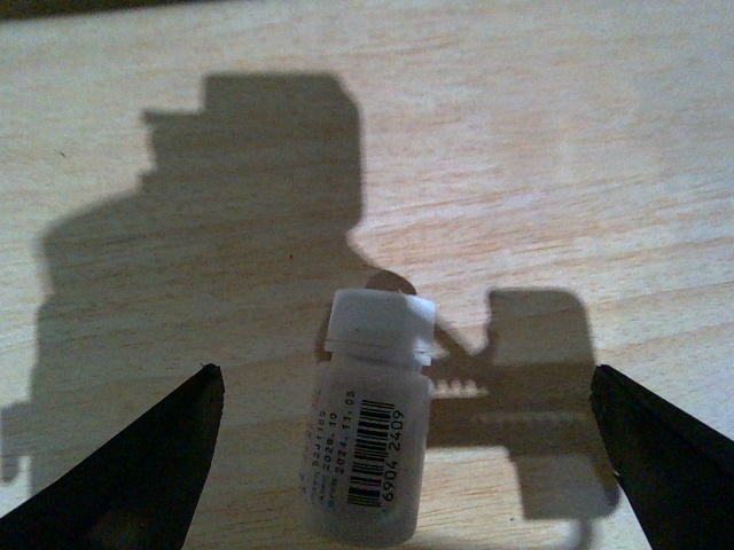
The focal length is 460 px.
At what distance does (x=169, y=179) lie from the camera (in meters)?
0.133

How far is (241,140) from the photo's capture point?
5.31 inches

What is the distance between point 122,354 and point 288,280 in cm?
5.1

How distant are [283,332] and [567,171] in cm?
9.6

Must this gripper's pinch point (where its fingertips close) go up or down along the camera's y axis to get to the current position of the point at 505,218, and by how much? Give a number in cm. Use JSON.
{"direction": "up", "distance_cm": 4.1}

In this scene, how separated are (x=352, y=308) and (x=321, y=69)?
8.1 cm

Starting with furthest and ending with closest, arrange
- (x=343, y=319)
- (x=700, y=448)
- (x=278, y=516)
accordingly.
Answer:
(x=278, y=516)
(x=343, y=319)
(x=700, y=448)

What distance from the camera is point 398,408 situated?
3.68 inches

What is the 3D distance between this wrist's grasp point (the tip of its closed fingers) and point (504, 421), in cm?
4.4

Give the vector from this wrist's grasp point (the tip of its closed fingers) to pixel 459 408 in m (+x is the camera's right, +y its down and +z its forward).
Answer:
(0.018, 0.013, 0.027)

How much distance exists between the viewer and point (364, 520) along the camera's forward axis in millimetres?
89

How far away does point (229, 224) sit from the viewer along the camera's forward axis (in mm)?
132

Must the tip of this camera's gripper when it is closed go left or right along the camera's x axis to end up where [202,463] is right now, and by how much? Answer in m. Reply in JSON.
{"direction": "left", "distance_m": 0.041}

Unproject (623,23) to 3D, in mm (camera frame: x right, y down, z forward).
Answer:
(80, -80, 141)

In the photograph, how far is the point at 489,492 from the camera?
0.124m

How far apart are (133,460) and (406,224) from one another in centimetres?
9.0

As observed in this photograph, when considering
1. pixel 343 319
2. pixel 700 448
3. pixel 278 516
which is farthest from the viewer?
pixel 278 516

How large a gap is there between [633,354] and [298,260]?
0.325ft

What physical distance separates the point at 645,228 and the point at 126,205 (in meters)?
0.152

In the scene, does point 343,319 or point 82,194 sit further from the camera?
point 82,194

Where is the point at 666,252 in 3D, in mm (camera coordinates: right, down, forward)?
(88, -8, 133)

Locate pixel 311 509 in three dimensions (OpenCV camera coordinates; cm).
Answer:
(-1.1, 4.7, 9.3)

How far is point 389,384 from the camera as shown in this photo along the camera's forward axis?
9.4 centimetres

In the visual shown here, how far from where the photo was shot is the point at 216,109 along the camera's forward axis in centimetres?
13.6

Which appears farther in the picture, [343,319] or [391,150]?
[391,150]

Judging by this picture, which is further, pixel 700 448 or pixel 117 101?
pixel 117 101

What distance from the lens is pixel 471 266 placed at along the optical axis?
0.431 feet
